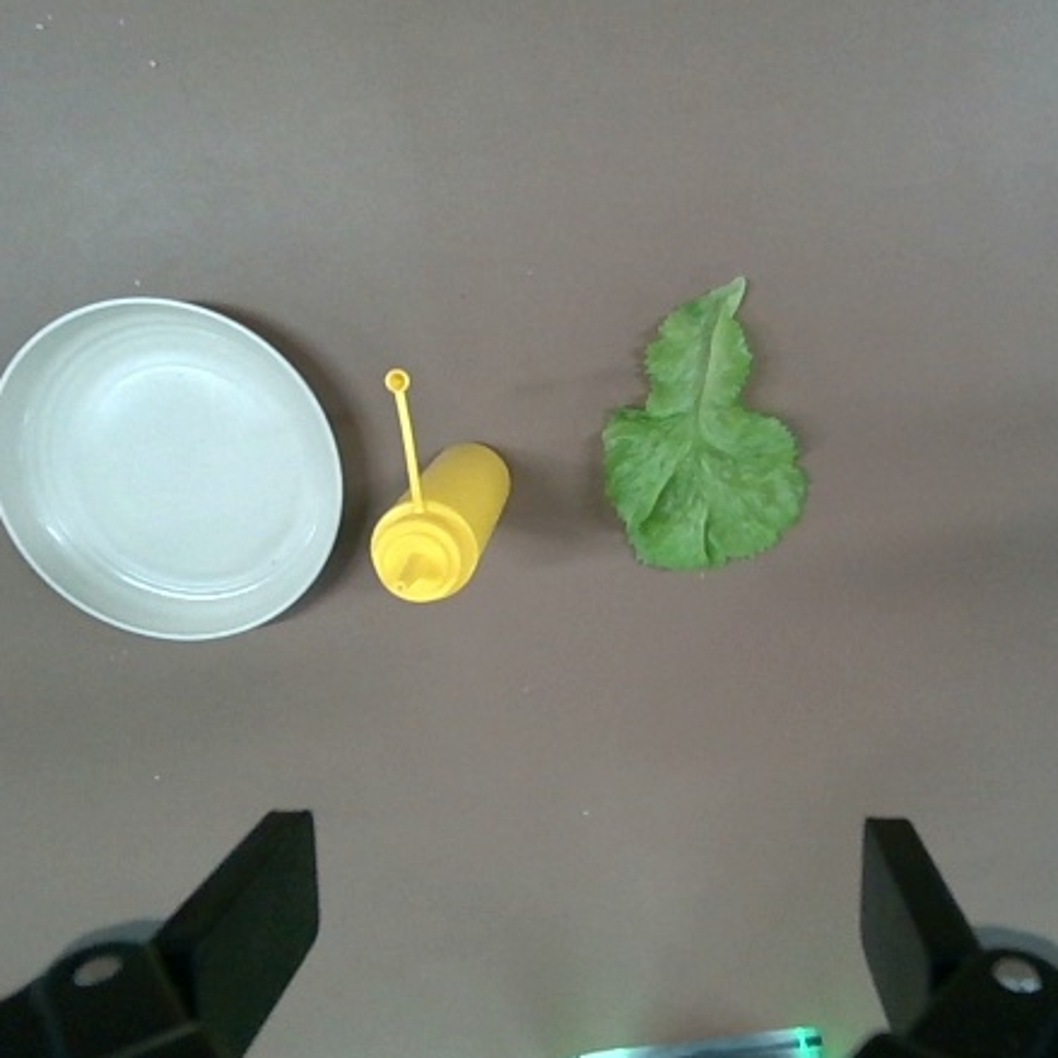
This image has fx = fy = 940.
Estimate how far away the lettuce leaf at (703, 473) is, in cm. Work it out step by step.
Actual size ≈ 14.2 cm
Edges: (658, 331), (731, 561)
Size in the image = sqrt((731 - 658)^2 + (561 - 331)^2) = 241 px
Depth = focal length * actual size / size in the image = 940 * 14.2 / 241 = 55.4 cm
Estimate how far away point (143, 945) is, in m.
0.111
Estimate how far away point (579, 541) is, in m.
0.565
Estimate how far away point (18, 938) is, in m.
0.630
